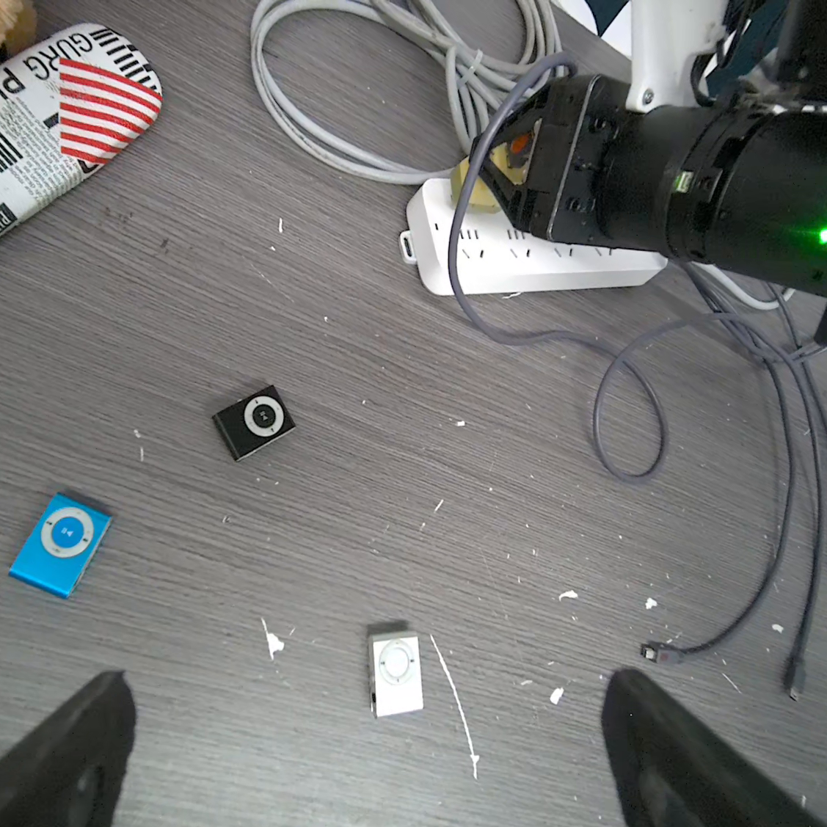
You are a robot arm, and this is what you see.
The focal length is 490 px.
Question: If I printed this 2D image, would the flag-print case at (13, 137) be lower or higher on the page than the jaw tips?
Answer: In the 2D image, the flag-print case at (13, 137) appears higher than the jaw tips.

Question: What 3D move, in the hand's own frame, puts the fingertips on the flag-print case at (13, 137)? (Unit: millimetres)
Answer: Move the gripper 177 millimetres to the left, 97 millimetres up and 225 millimetres forward.

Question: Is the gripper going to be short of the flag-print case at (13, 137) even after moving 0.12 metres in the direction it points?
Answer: Yes.

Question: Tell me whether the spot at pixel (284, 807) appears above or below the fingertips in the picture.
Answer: In the picture, the spot at pixel (284, 807) is below the fingertips.

